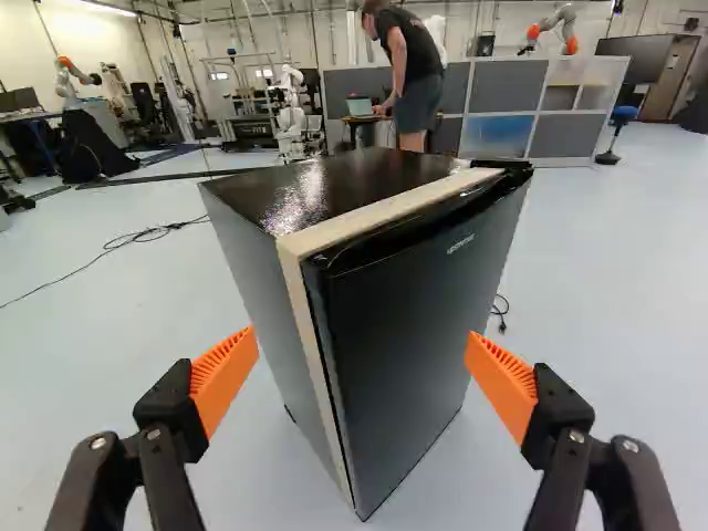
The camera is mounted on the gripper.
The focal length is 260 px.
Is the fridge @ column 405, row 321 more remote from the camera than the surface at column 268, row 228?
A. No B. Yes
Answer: B
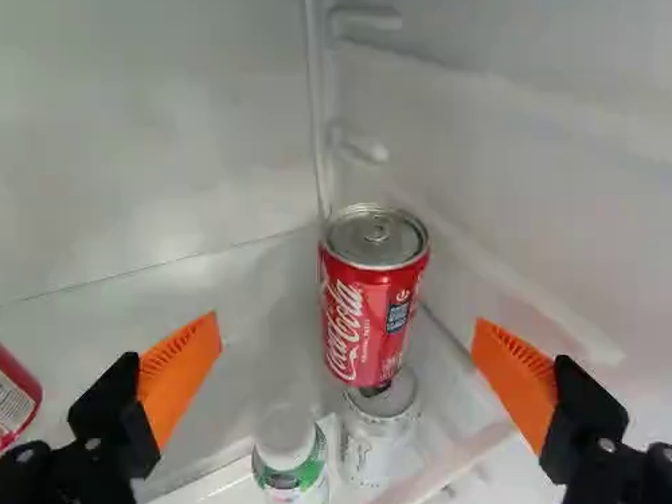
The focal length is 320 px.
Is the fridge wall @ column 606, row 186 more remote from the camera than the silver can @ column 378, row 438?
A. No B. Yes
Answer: A
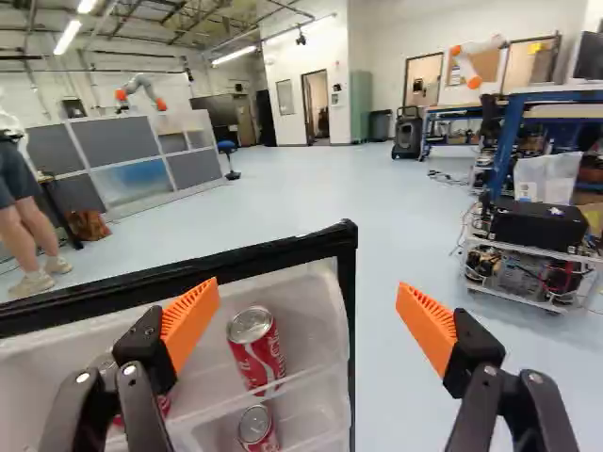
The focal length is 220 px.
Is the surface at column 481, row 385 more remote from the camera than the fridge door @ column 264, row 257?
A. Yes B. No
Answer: B
